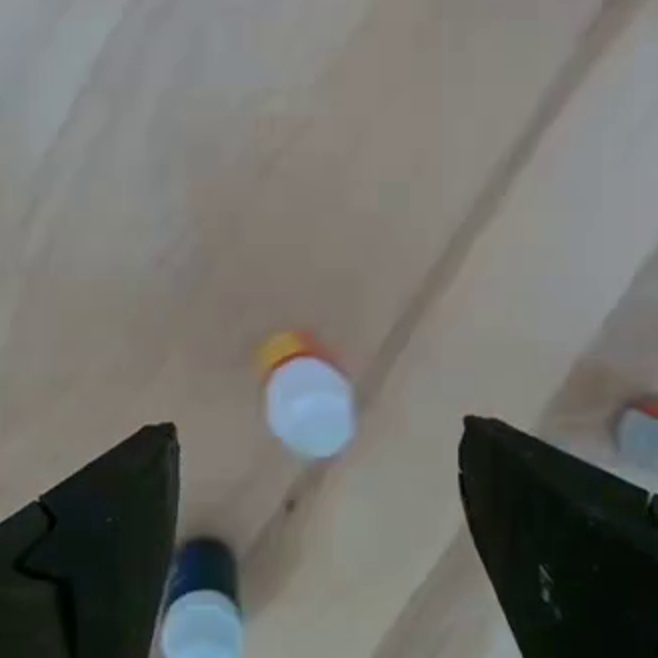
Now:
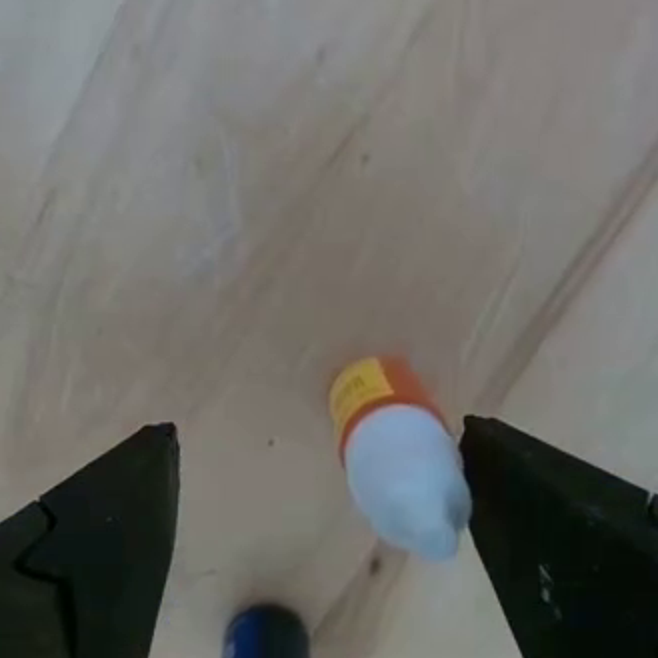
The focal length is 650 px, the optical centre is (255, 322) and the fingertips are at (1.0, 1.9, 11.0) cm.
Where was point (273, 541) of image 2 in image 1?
[208, 485]
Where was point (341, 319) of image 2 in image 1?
[265, 301]
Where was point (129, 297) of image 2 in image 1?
[97, 282]
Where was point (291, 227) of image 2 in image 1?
[227, 227]
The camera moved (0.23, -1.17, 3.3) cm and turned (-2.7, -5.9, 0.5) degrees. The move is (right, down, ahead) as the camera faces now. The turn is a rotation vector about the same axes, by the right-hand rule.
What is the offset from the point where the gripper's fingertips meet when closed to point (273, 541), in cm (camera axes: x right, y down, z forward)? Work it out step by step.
Same point in image 1: (208, 485)
Lens distortion: small
With the camera's turn undone = (208, 485) rotated by (2.7, 5.9, -0.5) degrees = (276, 453)
Shift in y = 453 - 541 = -88 px
Pixels from centre = 453 - 322 = 131 px
Depth = (focal length * move down - pixels from centre * move ahead) / shift = (650 * (-1.17) - 131 * 3.3) / (-88) = (-760.5 - 432.3) / (-88) = -1192.8 / (-88) = 13.6 cm
Right of the camera = (x - centre x) * depth / focal length = (273 - 255) * 13.6 / 650 = 0.4 cm
Down from the camera = (y - centre y) * depth / focal length = (541 - 322) * 13.6 / 650 = 4.6 cm
Offset = (right, down, depth) - fingertips = (0.4, 4.6, 13.6) - (1.0, 1.9, 11.0) = (-0.6, 2.7, 2.6) cm
Would closing now pinch that exact spot? no
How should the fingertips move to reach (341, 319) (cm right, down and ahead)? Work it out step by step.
Same point in image 1: (265, 301)
Lens distortion: small
With the camera's turn undone = (265, 301) rotated by (2.7, 5.9, -0.5) degrees = (332, 270)
Shift in y = 270 - 319 = -49 px
Pixels from centre = 270 - 322 = -52 px
Depth = (focal length * move down - pixels from centre * move ahead) / shift = (650 * (-1.17) - (-52) * 3.3) / (-49) = (-760.5 - (-171.6)) / (-49) = -588.9 / (-49) = 12.0 cm
Right of the camera = (x - centre x) * depth / focal length = (341 - 255) * 12.0 / 650 = 1.6 cm
Down from the camera = (y - centre y) * depth / focal length = (319 - 322) * 12.0 / 650 = -0.1 cm
Offset = (right, down, depth) - fingertips = (1.6, -0.1, 12.0) - (1.0, 1.9, 11.0) = (0.6, -2.0, 1.0) cm
Would closing now pinch that exact spot? no
